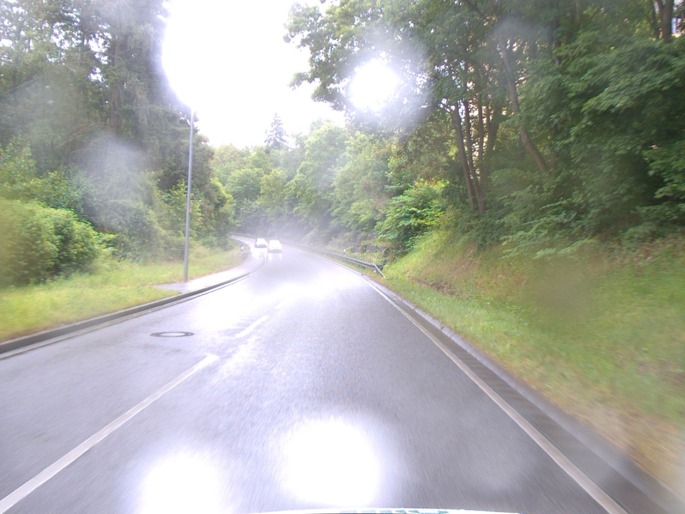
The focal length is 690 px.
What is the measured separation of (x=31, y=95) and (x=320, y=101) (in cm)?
3036

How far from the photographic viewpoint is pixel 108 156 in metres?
52.8

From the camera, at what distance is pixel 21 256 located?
2182 centimetres

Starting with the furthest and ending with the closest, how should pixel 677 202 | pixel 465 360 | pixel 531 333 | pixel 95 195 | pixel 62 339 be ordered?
pixel 95 195 → pixel 677 202 → pixel 62 339 → pixel 531 333 → pixel 465 360

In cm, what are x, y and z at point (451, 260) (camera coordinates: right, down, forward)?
(485, 14, 3070)

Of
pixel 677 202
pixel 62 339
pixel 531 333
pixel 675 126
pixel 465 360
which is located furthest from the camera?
pixel 677 202

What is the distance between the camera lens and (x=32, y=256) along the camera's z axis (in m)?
22.2

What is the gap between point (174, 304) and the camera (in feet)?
62.2

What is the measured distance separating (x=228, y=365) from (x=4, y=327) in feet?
13.4

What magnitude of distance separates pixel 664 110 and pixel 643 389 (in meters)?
10.3

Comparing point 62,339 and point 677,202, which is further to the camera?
point 677,202

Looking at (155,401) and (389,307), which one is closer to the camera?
(155,401)

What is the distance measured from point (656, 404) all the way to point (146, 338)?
8.61 metres

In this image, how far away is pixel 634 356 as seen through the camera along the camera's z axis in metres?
8.75

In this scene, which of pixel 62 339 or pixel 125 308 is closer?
pixel 62 339

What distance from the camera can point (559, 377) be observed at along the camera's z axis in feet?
25.2

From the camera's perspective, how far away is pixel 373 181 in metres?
52.1

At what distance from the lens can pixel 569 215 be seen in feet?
60.5

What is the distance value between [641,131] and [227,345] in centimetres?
1080

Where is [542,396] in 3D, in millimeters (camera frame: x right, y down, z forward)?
(2143, 1428, 7375)

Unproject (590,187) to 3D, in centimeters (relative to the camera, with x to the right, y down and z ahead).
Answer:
(651, -174, 1799)

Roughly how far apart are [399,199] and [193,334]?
33.7 metres

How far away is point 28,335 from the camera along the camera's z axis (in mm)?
11189
